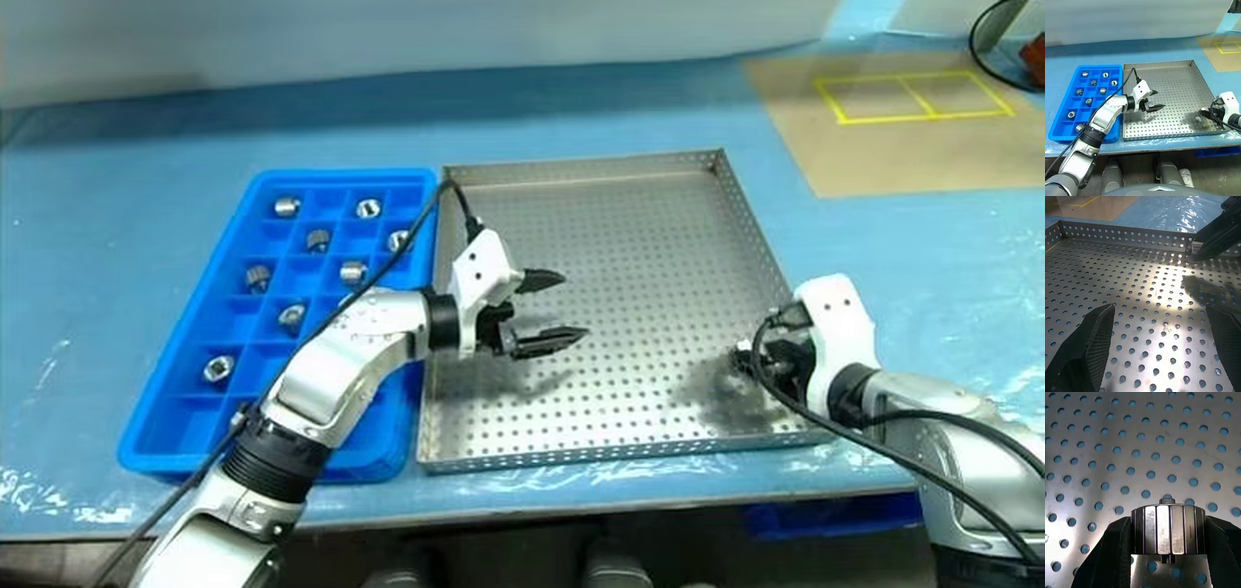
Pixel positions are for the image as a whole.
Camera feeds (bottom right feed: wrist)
estimated width of the metal roller near 1168,529	1.3 inches
the metal roller near 1168,529 camera range	3.5 inches
